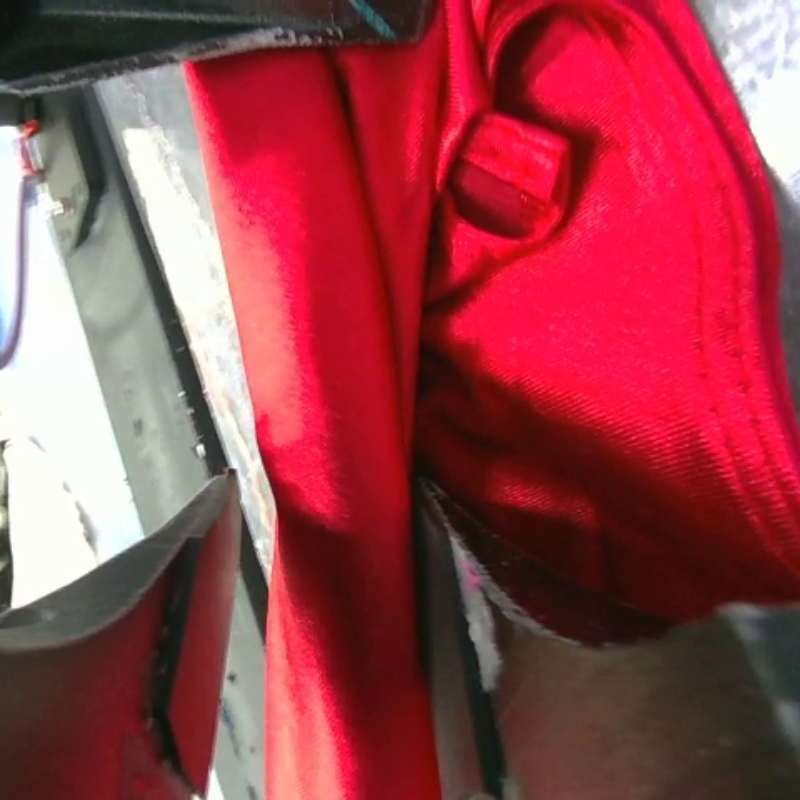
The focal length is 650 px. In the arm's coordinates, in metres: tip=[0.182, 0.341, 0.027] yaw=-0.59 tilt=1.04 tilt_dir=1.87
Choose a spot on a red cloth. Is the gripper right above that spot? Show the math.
Red cloth: at (499, 240)
Spot straight below the gripper: (388, 471)
Gap right in the image: about 0.036 m
Gap up in the image: about 0.056 m
Image right, in the arm's axes = (cos(yaw), sin(yaw)) = (cos(-0.59), sin(-0.59)) = (0.831, -0.556)
Image up, in the arm's axes = (-sin(yaw), cos(yaw)) = (0.556, 0.831)
Move = gap right * image right + gap up * image up = 0.036 * (0.831, -0.556) + 0.056 * (0.556, 0.831) = (0.061, 0.027) m
Target = tip + move = (0.182, 0.341) + (0.061, 0.027) = (0.243, 0.368) m
Length of the move = sqrt(0.061^2 + 0.027^2) = 0.067 m
Lined up (within 0.02 m)? 0.067 >= 0.02, so no
